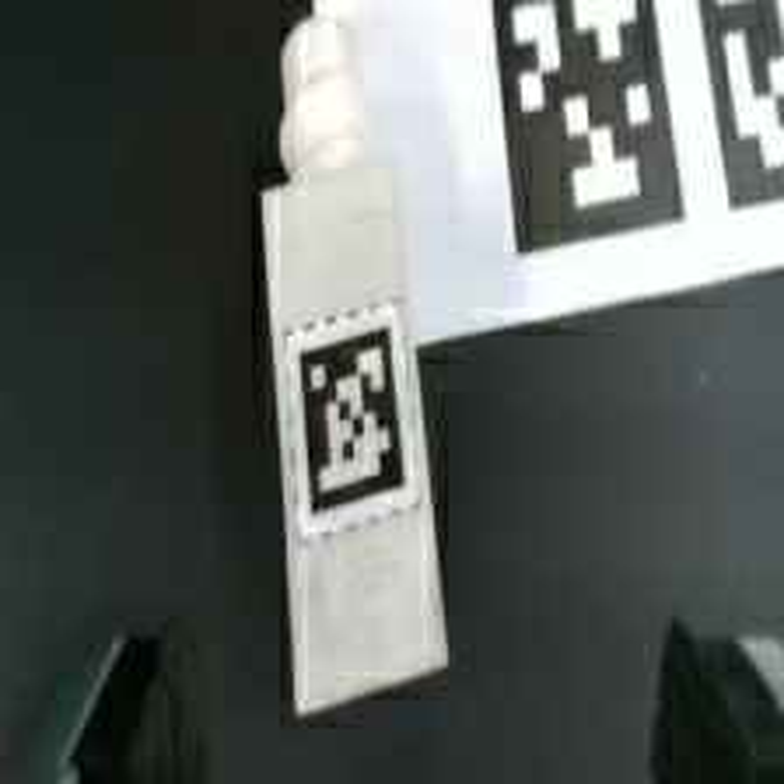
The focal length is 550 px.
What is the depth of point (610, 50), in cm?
16.0
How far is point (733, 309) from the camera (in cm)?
15.1
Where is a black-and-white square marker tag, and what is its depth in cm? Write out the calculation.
Location: (589, 134)
Endpoints: (508, 126), (665, 109)
Apparent span = sqrt((665 - 508)^2 + (126 - 109)^2) = 158 px
True span: about 4.5 cm
Distance from the camera = focal length * true span / apparent span = 550 * 4.5 / 158 = 15.7 cm
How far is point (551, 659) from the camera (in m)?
0.140
